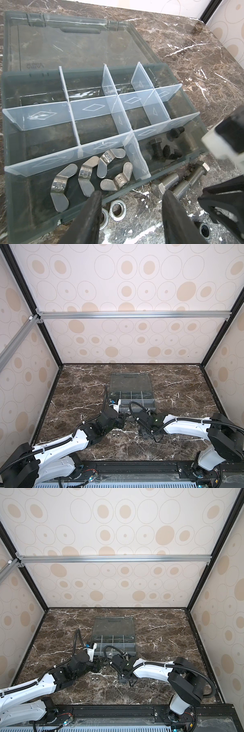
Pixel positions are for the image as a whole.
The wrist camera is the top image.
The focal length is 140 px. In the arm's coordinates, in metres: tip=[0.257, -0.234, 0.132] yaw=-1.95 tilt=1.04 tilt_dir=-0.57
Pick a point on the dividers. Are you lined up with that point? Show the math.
Dividers: at (93, 108)
Going straight down, the gripper lands at: (109, 205)
Gap right in the picture ≈ -0.034 m
Gap up in the picture ≈ 0.129 m
Picture right, in the arm's axes = (cos(yaw), sin(yaw)) = (cos(-1.95), sin(-1.95)) = (-0.370, -0.929)
Picture up, in the arm's axes = (-sin(yaw), cos(yaw)) = (0.929, -0.370)
Move = gap right · picture right + gap up · picture up = -0.034 · (-0.370, -0.929) + 0.129 · (0.929, -0.370) = (0.132, -0.016) m
Goal = tip + move = (0.257, -0.234) + (0.132, -0.016) = (0.389, -0.250) m
Distance to move = √(0.132² + (-0.016)²) = 0.133 m
Lined up (within 0.02 m)? 0.133 ≥ 0.02, so no
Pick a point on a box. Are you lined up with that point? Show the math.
Box: at (26, 203)
Going straight down, the gripper lands at: (109, 205)
Gap right in the picture ≈ -0.096 m
Gap up in the picture ≈ 0.004 m
Picture right, in the arm's axes = (cos(yaw), sin(yaw)) = (cos(-1.95), sin(-1.95)) = (-0.370, -0.929)
Picture up, in the arm's axes = (-sin(yaw), cos(yaw)) = (0.929, -0.370)
Move = gap right · picture right + gap up · picture up = -0.096 · (-0.370, -0.929) + 0.004 · (0.929, -0.370) = (0.039, 0.088) m
Goal = tip + move = (0.257, -0.234) + (0.039, 0.088) = (0.296, -0.146) m
Distance to move = √(0.039² + 0.088²) = 0.096 m
Lined up (within 0.02 m)? 0.096 ≥ 0.02, so no
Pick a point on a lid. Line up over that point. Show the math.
Lid: at (72, 48)
Going straight down, the gripper lands at: (109, 205)
Gap right in the picture ≈ -0.100 m
Gap up in the picture ≈ 0.294 m
Picture right, in the arm's axes = (cos(yaw), sin(yaw)) = (cos(-1.95), sin(-1.95)) = (-0.370, -0.929)
Picture up, in the arm's axes = (-sin(yaw), cos(yaw)) = (0.929, -0.370)
Move = gap right · picture right + gap up · picture up = -0.100 · (-0.370, -0.929) + 0.294 · (0.929, -0.370) = (0.310, -0.016) m
Goal = tip + move = (0.257, -0.234) + (0.310, -0.016) = (0.567, -0.250) m
Distance to move = √(0.310² + (-0.016)²) = 0.310 m
Lined up to begin with (within 0.02 m)? 0.310 ≥ 0.02, so no
